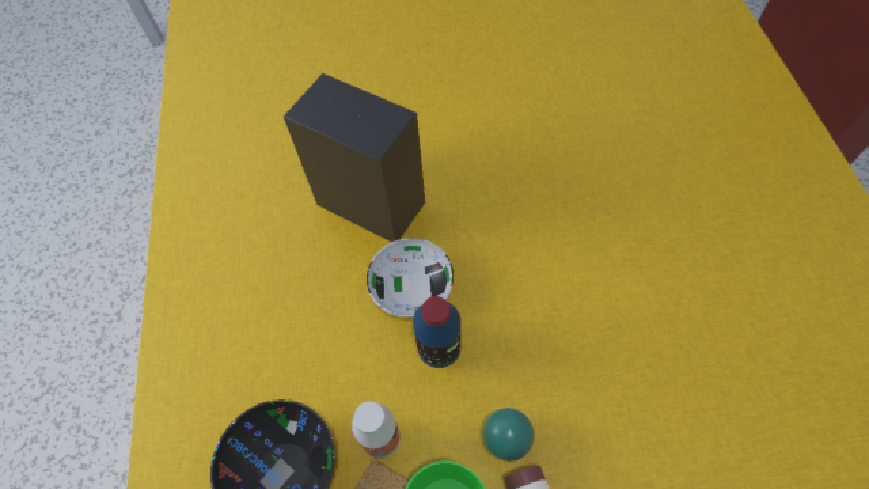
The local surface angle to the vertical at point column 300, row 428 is 44°.
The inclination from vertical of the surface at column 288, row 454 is 90°.
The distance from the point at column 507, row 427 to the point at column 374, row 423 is 14.5 centimetres.
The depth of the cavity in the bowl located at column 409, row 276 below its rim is 3.0 centimetres.
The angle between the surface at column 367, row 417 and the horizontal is 0°.
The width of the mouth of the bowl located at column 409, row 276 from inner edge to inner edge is 10.6 centimetres.
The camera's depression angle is 60°.
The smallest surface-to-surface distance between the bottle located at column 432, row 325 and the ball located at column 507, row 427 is 8.0 centimetres.
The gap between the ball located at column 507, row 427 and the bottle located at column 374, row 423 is 9.3 centimetres.
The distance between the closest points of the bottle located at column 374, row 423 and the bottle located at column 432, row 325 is 7.9 centimetres.
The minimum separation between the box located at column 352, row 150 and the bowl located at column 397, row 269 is 1.3 centimetres.
